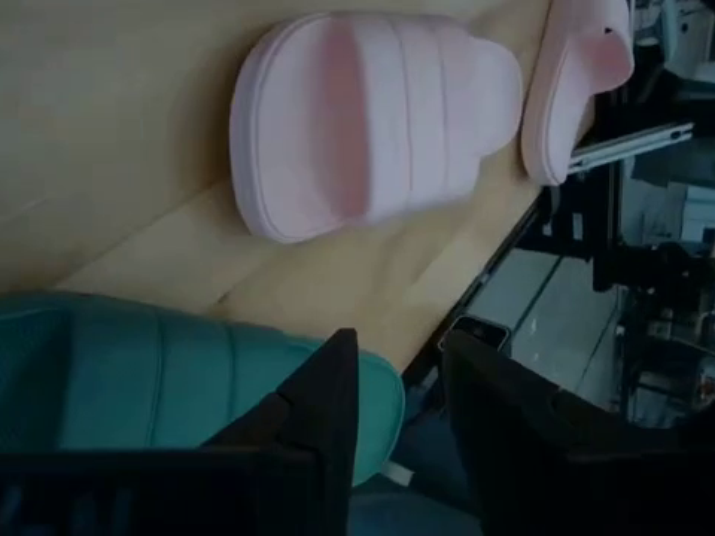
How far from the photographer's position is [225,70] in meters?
0.211

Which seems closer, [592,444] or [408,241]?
[592,444]

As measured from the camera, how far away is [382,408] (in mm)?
289

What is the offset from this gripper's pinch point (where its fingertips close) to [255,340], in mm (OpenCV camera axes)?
(-49, 7, 74)

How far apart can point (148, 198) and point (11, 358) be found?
8.2 centimetres

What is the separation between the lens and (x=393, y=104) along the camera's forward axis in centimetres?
21.7

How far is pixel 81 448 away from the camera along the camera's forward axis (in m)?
0.139

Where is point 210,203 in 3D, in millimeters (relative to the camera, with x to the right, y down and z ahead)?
(-66, -29, 217)

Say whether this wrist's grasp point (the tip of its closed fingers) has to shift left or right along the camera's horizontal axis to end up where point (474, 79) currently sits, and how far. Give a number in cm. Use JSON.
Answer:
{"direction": "right", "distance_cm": 5.1}

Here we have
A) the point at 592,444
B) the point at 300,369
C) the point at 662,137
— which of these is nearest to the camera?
the point at 592,444

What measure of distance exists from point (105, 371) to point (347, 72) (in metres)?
0.149

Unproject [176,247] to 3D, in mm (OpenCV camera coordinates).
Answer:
(-78, -9, 207)

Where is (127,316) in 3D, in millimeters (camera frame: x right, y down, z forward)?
(-74, 16, 154)

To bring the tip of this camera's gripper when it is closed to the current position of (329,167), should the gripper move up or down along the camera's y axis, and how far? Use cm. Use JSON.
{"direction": "up", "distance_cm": 6.5}

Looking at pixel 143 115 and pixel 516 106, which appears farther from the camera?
pixel 516 106

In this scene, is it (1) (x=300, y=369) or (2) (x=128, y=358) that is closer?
(1) (x=300, y=369)

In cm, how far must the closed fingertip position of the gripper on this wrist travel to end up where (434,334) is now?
29.4

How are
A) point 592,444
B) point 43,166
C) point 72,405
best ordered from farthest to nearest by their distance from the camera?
point 43,166, point 72,405, point 592,444

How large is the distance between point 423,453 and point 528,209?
28.3cm

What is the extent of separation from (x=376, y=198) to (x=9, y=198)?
0.142 meters

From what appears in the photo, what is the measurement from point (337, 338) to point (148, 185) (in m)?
0.131

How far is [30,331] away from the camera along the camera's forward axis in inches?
5.34

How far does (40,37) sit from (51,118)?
2.5cm

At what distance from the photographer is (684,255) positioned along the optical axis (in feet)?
2.299

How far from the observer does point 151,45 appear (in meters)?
0.183

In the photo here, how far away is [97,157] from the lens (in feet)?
0.576

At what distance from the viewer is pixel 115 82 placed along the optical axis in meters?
0.176
